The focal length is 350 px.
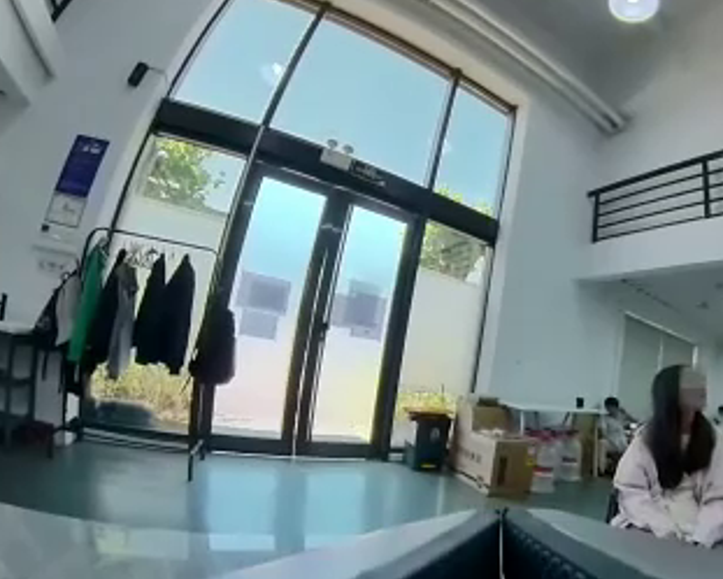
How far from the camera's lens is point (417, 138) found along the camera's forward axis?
3.53m

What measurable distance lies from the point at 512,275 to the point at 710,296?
2.85 metres

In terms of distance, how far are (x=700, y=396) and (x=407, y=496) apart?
2.03m

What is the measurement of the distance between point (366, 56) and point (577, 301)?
3535 millimetres

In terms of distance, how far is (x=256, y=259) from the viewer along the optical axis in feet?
9.92

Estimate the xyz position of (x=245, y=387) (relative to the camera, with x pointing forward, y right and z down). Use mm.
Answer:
(2888, -959, 751)

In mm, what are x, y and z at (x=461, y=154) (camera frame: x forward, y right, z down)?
(3656, 995, -1487)

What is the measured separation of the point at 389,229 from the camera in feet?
10.99

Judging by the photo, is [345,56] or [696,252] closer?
[696,252]

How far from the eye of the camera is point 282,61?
10.515 feet

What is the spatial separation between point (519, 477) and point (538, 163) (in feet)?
10.85

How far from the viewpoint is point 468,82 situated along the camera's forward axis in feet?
12.31

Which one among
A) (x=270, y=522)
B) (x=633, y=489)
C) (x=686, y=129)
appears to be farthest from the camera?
(x=686, y=129)

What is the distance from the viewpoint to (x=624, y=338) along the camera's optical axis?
3793 mm

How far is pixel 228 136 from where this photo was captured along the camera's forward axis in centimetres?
298.1

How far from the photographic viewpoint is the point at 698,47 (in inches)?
97.32

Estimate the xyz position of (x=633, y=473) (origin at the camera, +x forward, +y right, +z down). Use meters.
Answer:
(0.814, 0.868, 0.614)

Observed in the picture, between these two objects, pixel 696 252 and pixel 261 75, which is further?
pixel 261 75

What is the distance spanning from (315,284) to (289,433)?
1.26 metres

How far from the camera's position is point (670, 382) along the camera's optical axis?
84.4 centimetres

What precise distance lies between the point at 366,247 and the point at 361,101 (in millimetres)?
1455

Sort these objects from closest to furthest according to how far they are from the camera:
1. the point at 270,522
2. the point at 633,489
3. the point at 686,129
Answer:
the point at 633,489 < the point at 270,522 < the point at 686,129
